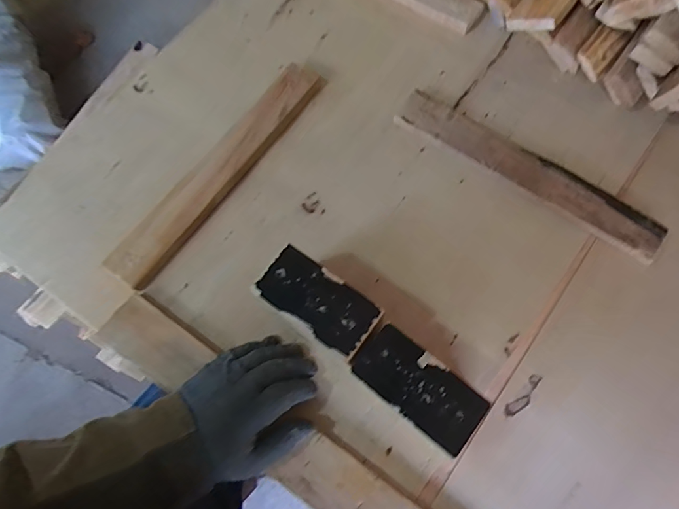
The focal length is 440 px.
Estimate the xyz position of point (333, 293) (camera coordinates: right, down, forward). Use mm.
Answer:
(-4, 37, 421)

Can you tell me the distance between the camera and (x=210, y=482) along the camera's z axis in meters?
0.420

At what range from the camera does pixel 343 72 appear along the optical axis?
2.033 feet

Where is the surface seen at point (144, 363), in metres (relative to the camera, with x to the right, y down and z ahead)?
(-0.210, 0.118, 0.496)

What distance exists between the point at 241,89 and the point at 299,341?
357 mm

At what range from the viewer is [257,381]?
427 millimetres

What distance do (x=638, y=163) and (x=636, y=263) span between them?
14.0 centimetres

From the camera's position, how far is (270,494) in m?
1.013

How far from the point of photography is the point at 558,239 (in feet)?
1.618

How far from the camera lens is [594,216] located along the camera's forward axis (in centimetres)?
48.8

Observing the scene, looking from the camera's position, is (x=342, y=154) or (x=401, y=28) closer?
(x=342, y=154)

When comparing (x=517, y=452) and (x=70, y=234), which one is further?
(x=70, y=234)

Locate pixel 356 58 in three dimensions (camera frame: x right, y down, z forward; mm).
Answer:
(26, -282, 628)

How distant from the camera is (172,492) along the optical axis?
15.86 inches

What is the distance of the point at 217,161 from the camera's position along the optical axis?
56.6cm

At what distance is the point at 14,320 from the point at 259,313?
1033 mm

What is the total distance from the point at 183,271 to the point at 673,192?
0.603 meters

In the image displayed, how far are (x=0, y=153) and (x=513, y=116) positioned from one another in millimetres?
1297

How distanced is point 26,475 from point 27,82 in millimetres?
1270

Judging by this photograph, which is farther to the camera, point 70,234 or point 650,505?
point 70,234

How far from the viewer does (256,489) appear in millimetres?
1014
